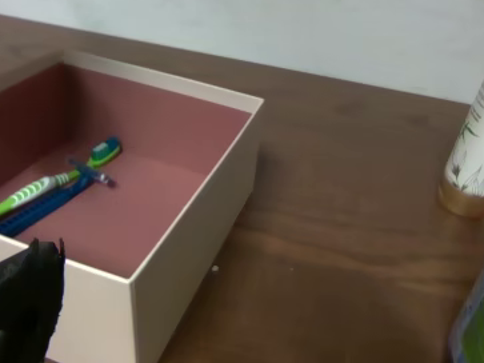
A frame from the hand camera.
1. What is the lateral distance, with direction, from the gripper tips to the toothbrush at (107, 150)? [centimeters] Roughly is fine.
left by 15
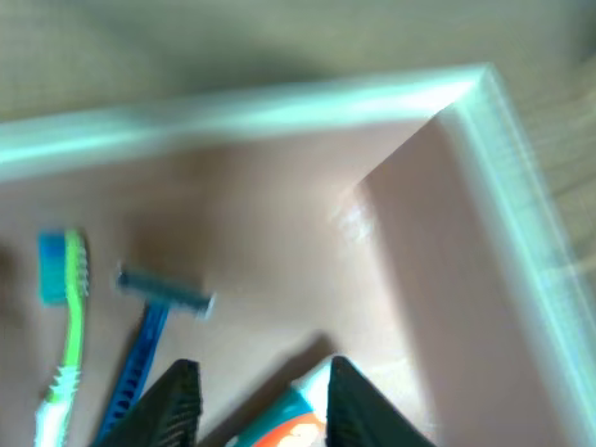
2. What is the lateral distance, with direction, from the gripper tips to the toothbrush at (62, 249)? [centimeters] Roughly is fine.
left by 8
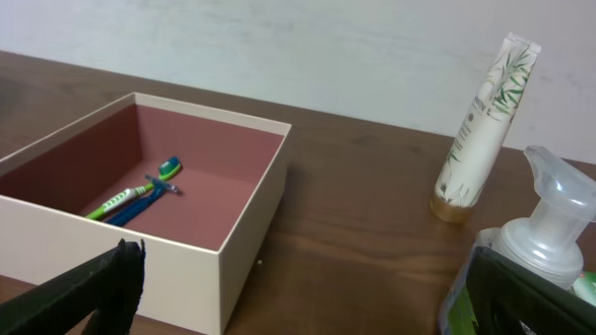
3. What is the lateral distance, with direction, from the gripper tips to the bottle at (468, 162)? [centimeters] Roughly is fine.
right by 17
